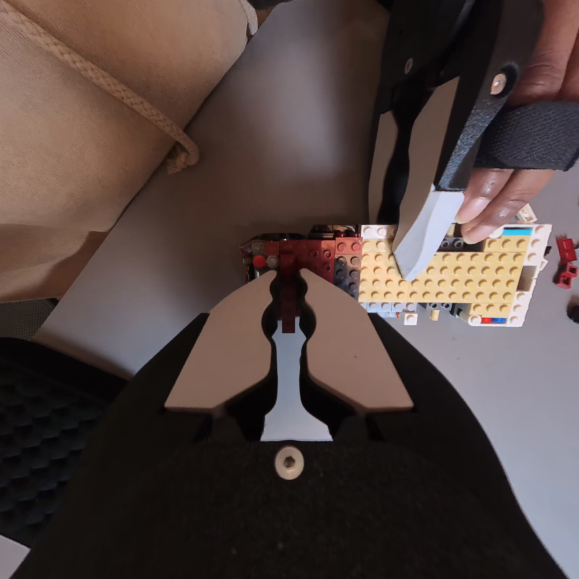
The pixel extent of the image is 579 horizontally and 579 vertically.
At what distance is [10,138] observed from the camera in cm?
12.1

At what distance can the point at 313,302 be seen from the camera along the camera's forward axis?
0.101 m

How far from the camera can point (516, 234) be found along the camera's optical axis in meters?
0.142

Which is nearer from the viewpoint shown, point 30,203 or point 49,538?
point 49,538

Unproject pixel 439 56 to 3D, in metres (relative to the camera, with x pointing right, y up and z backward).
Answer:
(0.061, 0.095, -0.101)

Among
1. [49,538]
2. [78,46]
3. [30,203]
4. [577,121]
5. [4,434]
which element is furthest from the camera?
[4,434]

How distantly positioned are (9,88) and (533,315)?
0.326m

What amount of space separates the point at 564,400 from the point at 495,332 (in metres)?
0.066

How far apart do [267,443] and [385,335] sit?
5.3 centimetres

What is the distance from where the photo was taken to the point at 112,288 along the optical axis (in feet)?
0.637

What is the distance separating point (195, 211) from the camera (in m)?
0.192

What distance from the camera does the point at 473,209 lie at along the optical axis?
119mm

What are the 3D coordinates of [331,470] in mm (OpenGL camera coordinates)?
(8, -35, -48)

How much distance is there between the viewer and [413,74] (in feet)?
0.385

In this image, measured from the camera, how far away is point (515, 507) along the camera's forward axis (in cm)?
4.7

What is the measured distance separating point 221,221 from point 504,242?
0.604ft

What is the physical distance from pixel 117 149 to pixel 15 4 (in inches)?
2.53

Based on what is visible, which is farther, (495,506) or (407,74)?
(407,74)

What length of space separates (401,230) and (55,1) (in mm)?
189

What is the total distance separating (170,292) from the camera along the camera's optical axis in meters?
0.192

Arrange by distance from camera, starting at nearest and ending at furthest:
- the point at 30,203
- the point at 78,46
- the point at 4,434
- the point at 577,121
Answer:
1. the point at 577,121
2. the point at 78,46
3. the point at 30,203
4. the point at 4,434

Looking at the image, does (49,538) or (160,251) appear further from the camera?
(160,251)

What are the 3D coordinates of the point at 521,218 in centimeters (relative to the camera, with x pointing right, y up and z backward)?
(16.3, 5.0, -17.5)
